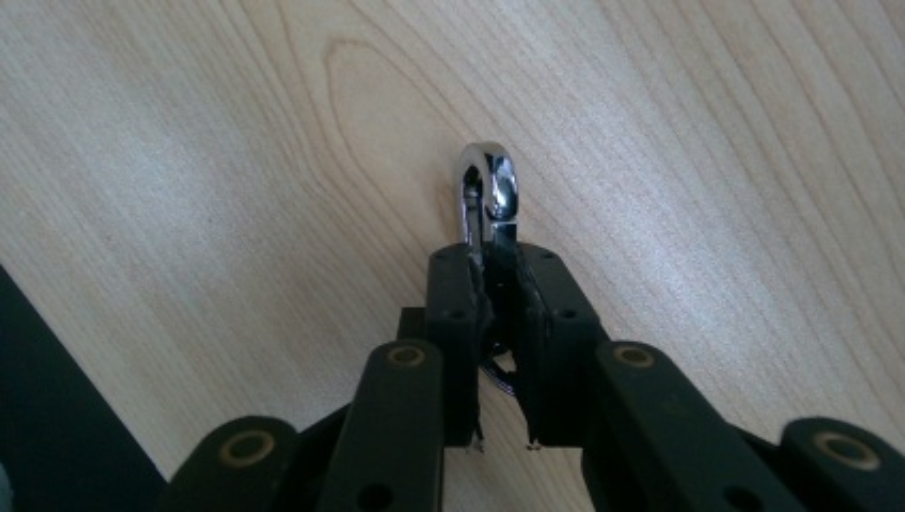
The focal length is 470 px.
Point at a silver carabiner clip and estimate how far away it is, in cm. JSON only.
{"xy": [485, 163], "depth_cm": 8.1}
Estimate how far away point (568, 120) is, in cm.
11.2
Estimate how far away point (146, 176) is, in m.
0.113
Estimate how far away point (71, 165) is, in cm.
11.2
